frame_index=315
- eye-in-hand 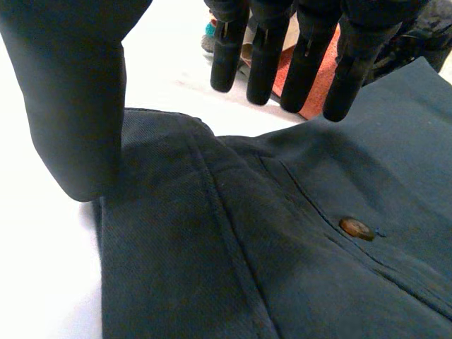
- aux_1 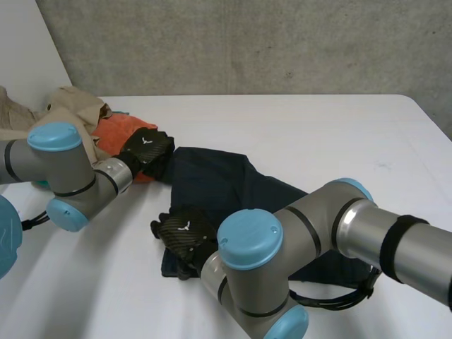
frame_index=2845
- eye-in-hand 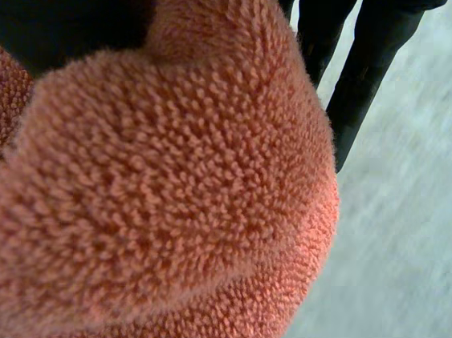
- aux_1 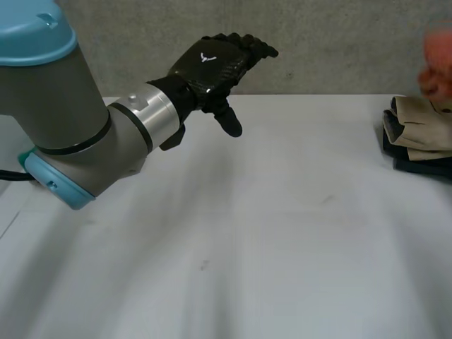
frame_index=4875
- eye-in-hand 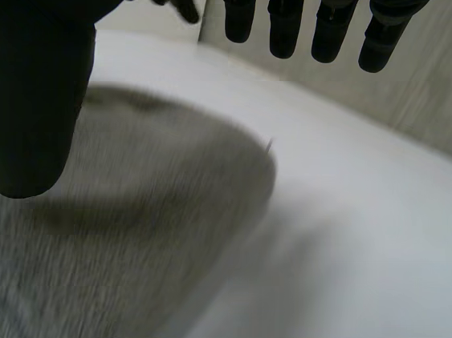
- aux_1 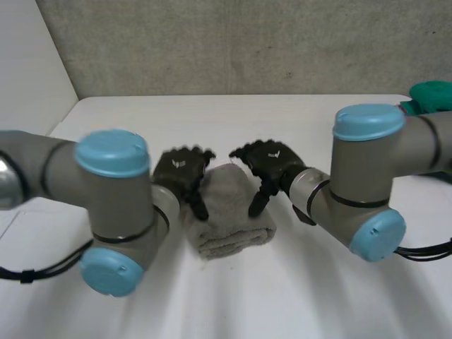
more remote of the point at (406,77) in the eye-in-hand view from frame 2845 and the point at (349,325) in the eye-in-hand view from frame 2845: The point at (406,77) in the eye-in-hand view from frame 2845
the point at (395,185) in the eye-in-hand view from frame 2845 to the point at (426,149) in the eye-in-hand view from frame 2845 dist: 100 millimetres
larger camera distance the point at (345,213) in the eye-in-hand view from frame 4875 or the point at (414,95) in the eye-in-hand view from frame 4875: The point at (414,95) in the eye-in-hand view from frame 4875
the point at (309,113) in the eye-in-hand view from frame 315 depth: 320 millimetres
